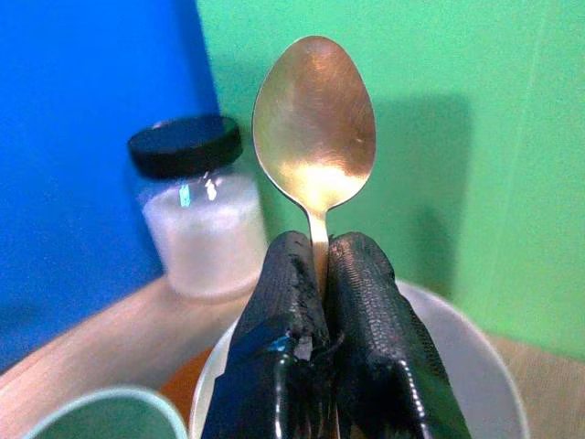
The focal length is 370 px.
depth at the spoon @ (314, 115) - 0.116 m
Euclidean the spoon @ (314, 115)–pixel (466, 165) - 0.150 m
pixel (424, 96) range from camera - 0.224 m
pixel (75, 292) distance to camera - 0.342 m
